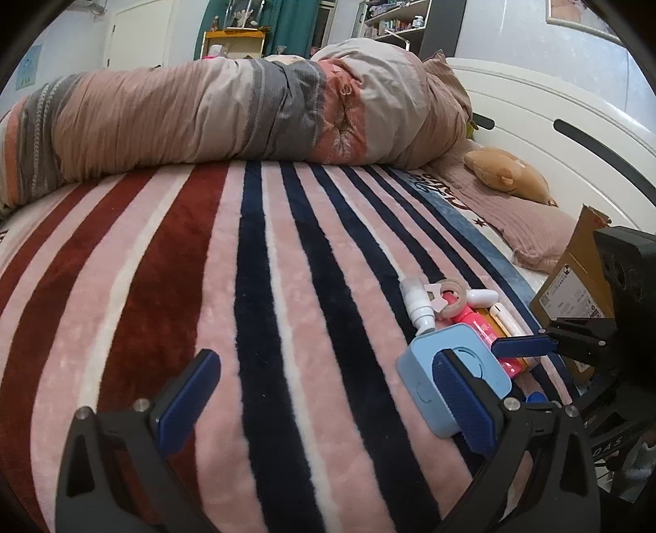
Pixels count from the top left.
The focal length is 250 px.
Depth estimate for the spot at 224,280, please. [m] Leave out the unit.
0.216

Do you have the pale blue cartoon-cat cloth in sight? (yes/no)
No.

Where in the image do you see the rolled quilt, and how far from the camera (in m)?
230,111, 0.358 m

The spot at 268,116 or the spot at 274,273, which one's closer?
spot at 274,273

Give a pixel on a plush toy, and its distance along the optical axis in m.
509,174, 0.433 m

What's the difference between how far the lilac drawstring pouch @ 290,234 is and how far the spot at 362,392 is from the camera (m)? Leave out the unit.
Lilac drawstring pouch not found.

